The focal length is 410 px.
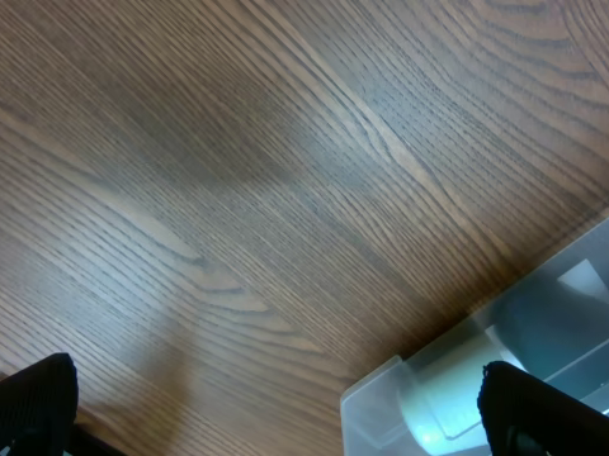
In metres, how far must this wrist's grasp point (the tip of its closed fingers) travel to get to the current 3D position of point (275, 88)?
0.218

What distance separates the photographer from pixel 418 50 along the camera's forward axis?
0.273 m

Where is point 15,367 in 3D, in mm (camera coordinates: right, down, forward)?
(-242, 117, 328)

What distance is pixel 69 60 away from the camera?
0.253m

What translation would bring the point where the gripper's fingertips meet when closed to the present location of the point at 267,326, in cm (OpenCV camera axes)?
(-2.5, 4.6, 24.1)

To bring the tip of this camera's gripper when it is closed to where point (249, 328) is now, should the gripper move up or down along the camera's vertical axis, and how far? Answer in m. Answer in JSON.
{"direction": "down", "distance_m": 0.049}

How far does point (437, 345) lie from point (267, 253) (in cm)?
16.1

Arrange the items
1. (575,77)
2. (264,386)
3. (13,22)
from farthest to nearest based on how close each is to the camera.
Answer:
(264,386) > (575,77) > (13,22)

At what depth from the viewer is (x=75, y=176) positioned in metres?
0.279

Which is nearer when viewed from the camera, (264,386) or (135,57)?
(135,57)

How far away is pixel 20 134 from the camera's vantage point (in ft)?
0.871

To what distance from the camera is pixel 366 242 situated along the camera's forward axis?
12.49 inches

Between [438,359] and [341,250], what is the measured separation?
11.4 centimetres

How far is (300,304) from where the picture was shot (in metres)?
0.331

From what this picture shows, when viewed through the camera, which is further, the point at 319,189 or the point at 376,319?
the point at 376,319

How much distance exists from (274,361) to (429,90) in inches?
9.56

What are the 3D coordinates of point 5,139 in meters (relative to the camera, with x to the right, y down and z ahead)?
(-0.202, -0.060, 0.266)

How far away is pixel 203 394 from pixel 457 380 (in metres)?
0.208

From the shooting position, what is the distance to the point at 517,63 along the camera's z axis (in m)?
0.282

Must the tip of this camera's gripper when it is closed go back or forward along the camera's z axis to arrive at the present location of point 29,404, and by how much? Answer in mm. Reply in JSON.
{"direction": "back", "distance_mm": 20}

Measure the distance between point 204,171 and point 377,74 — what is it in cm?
13.4

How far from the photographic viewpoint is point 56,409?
8.4 centimetres

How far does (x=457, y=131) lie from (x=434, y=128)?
0.054 feet

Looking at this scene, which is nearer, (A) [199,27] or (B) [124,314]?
(A) [199,27]

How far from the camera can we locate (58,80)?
25.7 centimetres

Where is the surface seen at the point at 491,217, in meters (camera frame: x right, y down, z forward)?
(0.142, -0.008, 0.320)

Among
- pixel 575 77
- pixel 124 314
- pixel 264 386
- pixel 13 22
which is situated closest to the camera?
pixel 13 22
